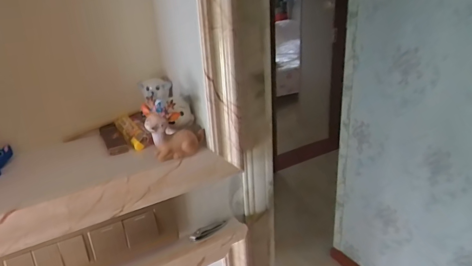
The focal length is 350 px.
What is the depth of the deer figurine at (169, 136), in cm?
37.8
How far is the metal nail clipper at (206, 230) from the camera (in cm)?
45.2
